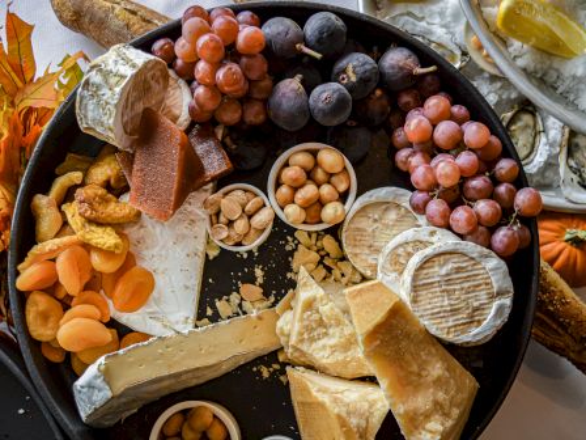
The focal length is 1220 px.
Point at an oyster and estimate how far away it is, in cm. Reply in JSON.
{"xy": [527, 136], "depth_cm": 112.9}
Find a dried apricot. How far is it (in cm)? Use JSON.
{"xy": [83, 334], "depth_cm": 103.0}
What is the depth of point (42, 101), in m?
1.091
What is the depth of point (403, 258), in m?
1.035
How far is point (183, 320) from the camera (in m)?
1.070
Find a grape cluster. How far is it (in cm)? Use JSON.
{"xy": [459, 170], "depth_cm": 102.0}
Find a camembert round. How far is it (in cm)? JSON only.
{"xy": [458, 291], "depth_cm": 101.5}
